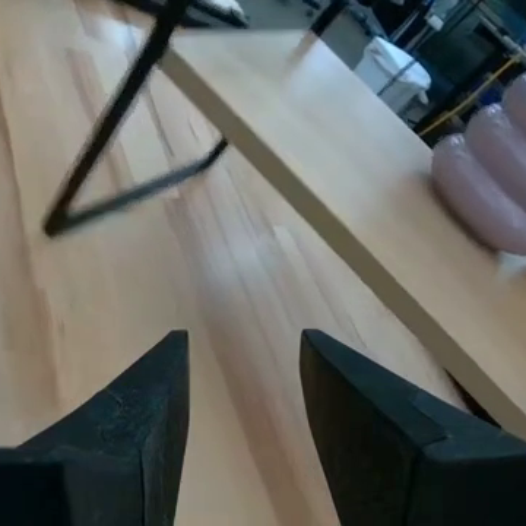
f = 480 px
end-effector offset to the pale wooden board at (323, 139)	5.0 centimetres right / 3.1 centimetres up / 15.5 centimetres forward
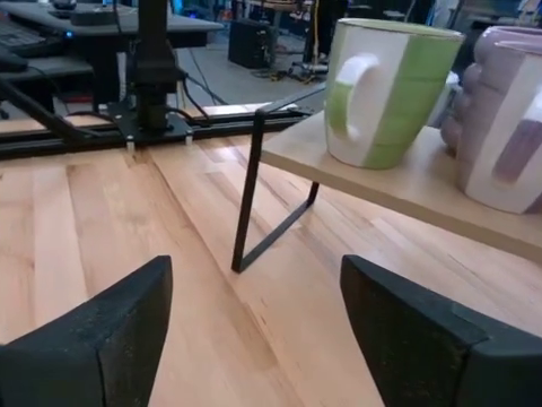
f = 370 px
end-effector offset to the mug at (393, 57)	10.2 centimetres right / 6.3 centimetres up / 16.9 centimetres forward
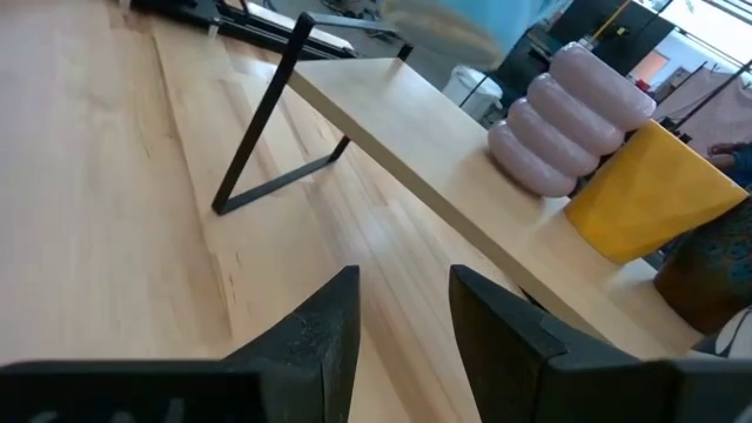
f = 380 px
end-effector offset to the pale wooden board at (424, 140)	2.8 centimetres right / 0.7 centimetres up / 19.0 centimetres forward
